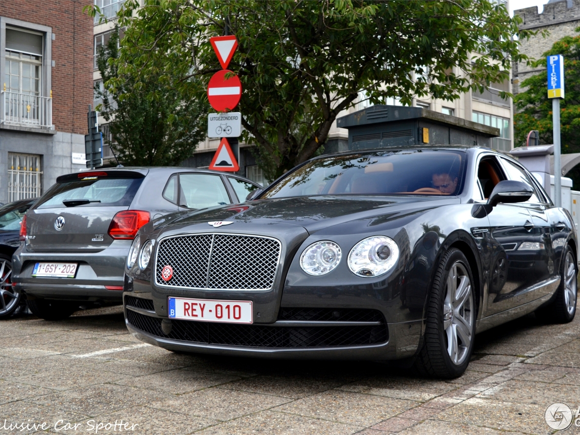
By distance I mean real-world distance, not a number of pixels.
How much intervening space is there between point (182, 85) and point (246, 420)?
11874 millimetres

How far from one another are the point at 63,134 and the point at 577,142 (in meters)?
38.1

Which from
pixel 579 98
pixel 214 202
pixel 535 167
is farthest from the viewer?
pixel 579 98

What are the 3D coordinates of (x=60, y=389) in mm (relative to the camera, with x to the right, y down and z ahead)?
(-1270, 954, 4052)

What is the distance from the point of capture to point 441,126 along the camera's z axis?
12467 mm

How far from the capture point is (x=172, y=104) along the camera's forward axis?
2563 cm

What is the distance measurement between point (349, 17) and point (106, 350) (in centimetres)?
770

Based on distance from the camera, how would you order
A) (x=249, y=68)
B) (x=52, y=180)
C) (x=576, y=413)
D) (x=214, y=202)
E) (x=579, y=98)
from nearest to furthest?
(x=576, y=413)
(x=214, y=202)
(x=249, y=68)
(x=52, y=180)
(x=579, y=98)

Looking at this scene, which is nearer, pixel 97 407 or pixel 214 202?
pixel 97 407

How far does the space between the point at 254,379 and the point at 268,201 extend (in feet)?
4.16

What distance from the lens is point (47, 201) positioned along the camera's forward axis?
7.25 meters

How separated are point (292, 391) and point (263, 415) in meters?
0.54

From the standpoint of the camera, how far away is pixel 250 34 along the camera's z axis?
12706mm

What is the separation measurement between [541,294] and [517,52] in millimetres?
8728

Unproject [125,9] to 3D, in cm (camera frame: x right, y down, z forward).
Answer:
(-317, -400, 1407)

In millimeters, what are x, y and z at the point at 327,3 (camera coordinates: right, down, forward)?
(615, -3490, 11912)

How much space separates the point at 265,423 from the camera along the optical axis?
332cm

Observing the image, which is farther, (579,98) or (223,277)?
(579,98)

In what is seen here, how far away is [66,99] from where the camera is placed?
76.0ft

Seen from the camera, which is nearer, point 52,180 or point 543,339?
point 543,339

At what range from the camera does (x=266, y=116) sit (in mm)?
12963

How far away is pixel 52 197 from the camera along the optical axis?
7.24 meters

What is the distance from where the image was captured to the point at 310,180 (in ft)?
18.3
